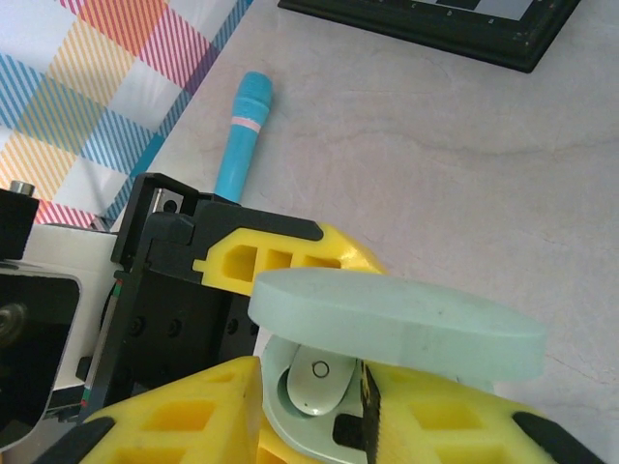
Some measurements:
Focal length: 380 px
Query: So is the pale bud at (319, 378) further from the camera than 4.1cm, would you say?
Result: Yes
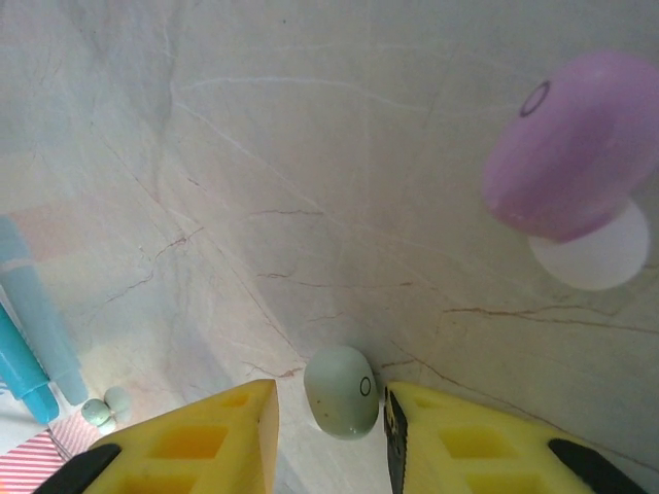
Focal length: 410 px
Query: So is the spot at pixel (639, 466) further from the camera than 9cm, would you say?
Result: No
